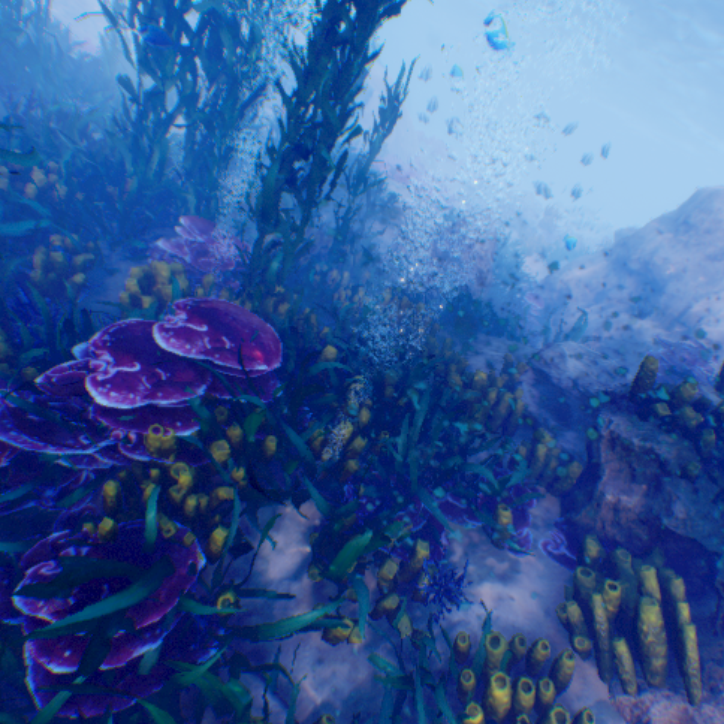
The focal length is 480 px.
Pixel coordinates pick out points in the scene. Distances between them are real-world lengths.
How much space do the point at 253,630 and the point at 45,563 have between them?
1434 millimetres

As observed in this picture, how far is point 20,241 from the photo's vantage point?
6.37 meters

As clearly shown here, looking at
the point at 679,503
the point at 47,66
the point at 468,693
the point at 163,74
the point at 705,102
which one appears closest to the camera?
the point at 468,693

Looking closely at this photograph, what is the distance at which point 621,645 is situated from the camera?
3481 millimetres

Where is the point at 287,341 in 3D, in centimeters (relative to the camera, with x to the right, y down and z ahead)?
(-71, -20, 491)

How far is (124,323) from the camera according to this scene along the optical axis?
4.16 meters

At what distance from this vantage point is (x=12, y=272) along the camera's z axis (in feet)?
20.2

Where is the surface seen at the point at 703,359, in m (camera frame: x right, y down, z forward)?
(6.74, -0.04, 8.77)

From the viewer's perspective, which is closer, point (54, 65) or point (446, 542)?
point (446, 542)

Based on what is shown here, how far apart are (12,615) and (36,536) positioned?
0.49m

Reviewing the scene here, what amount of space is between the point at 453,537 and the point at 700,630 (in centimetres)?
225

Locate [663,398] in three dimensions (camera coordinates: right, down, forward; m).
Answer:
(3.03, 0.37, 4.50)

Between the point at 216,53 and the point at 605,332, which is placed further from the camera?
the point at 605,332

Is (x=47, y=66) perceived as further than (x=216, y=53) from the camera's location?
Yes

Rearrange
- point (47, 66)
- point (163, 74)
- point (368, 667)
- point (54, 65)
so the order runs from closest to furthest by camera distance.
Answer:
point (368, 667) → point (163, 74) → point (47, 66) → point (54, 65)

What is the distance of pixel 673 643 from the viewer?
3.53 m

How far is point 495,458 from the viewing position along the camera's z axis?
528 cm

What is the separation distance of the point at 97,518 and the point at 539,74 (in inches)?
2956

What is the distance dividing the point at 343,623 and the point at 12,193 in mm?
6457

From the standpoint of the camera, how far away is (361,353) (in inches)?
230

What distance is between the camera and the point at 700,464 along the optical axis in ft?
14.1

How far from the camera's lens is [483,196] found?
29.7 m

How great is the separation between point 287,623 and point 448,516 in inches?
78.6
